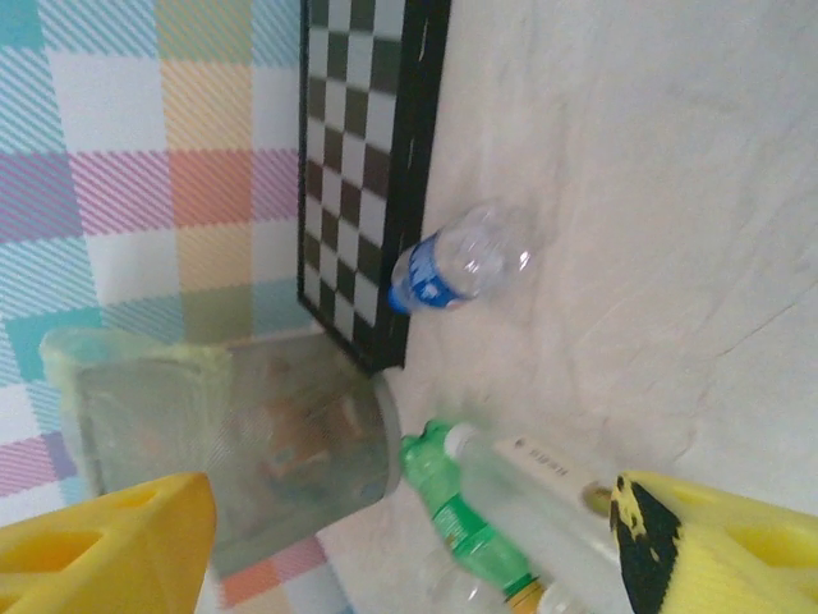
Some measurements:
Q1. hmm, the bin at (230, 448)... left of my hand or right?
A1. Left

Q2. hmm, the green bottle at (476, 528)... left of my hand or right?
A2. Right

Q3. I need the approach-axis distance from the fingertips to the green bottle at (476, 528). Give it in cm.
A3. 19.1cm

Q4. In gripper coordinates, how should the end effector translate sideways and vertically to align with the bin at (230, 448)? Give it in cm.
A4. 15.7cm left; 23.8cm down

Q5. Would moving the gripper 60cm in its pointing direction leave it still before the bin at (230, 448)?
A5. No

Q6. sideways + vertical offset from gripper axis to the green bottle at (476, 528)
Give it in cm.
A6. 5.1cm right; 23.5cm down

